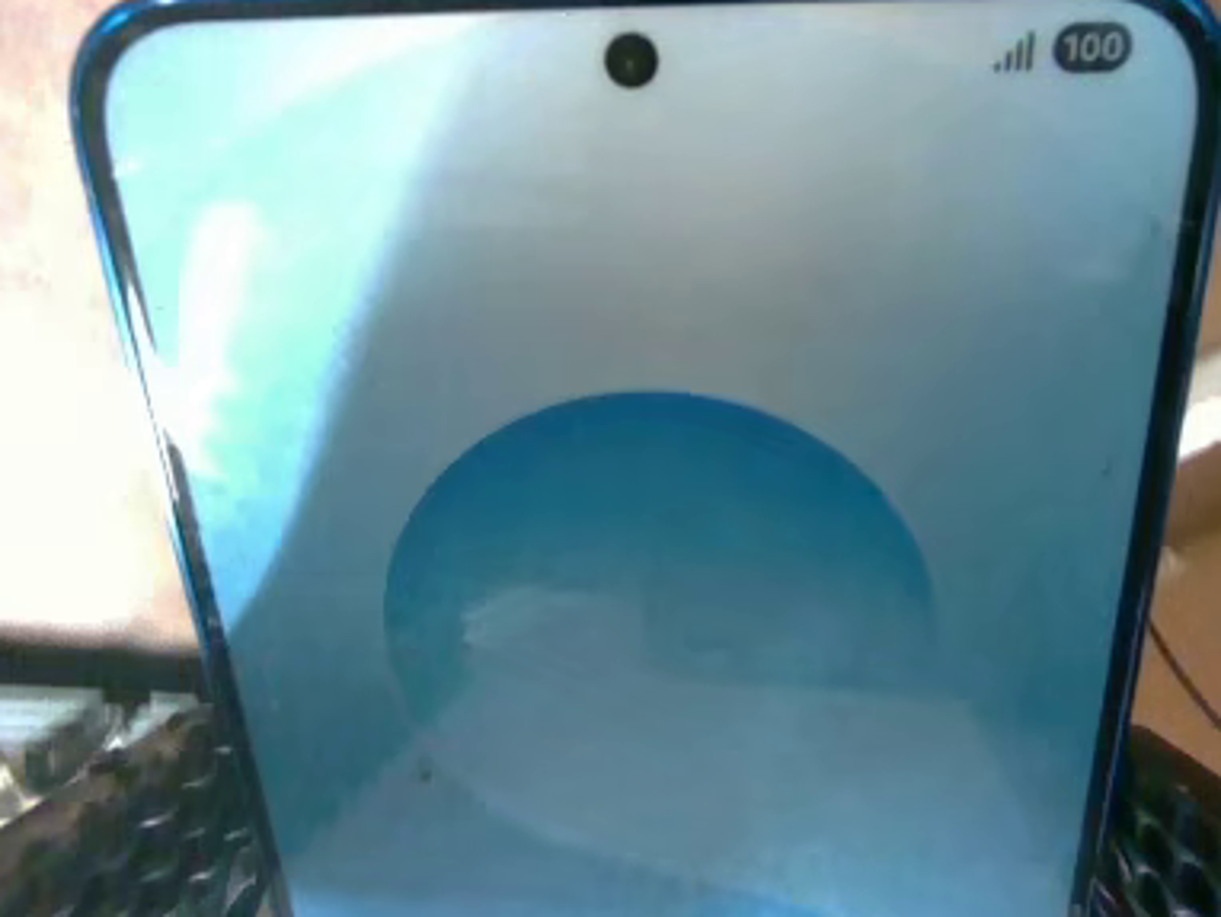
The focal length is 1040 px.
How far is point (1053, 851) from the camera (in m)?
0.087
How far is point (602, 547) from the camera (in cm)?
7.9
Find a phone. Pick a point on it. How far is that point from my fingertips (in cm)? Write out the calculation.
Where the fingertips would meet: pixel (680, 775), depth: about 9.5 cm
Phone: pixel (660, 276), depth: about 7.1 cm
Forward = object depth - fingertip depth = 7.1 - 9.5 = -2.4 cm
Right of the fingertips: about -0.1 cm
Down from the fingertips: about -4.3 cm
Straight-line distance = sqrt(forward^2 + right^2 + down^2) = sqrt((-2.4)^2 + (-0.1)^2 + (-4.3)^2) = 4.9 cm
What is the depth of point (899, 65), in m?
0.065
